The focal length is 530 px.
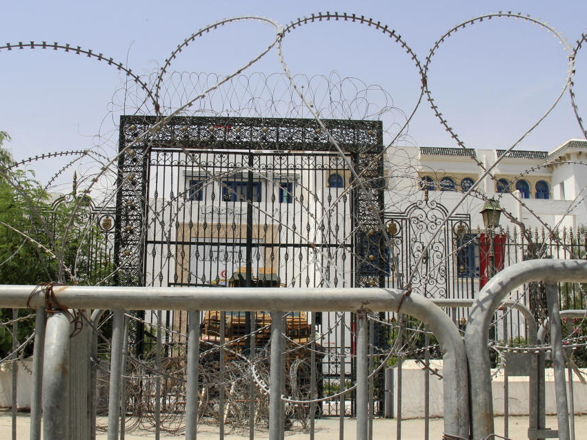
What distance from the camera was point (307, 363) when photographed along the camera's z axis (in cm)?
751

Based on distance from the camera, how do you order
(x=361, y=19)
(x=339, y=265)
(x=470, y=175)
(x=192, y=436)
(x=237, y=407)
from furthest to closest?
(x=470, y=175) > (x=339, y=265) > (x=237, y=407) > (x=361, y=19) > (x=192, y=436)

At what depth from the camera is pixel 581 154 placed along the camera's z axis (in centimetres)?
3121

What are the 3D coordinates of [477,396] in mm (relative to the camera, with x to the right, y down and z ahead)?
(681, 652, 1991)

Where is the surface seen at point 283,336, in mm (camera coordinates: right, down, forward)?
(-42, 471, 2156)

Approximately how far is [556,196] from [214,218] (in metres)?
28.4

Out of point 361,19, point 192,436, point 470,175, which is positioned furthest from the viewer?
point 470,175

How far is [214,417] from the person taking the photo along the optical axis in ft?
22.5

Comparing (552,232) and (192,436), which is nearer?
(192,436)

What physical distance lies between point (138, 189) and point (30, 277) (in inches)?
84.5

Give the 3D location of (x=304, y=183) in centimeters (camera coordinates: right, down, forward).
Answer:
(34, -114, 1659)

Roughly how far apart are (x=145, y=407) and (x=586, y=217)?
91.5ft

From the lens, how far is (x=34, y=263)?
7.95m

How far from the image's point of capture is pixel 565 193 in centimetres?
3400

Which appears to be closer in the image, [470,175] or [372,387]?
[372,387]

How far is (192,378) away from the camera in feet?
6.79

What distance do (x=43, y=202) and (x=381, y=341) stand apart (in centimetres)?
582

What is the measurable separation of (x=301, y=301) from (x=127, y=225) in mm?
7223

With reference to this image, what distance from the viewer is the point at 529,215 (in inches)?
931

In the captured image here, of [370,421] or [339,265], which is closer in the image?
[370,421]

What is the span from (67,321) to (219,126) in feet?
22.6

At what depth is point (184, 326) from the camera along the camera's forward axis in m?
12.5

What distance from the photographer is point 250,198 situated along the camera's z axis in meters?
7.93
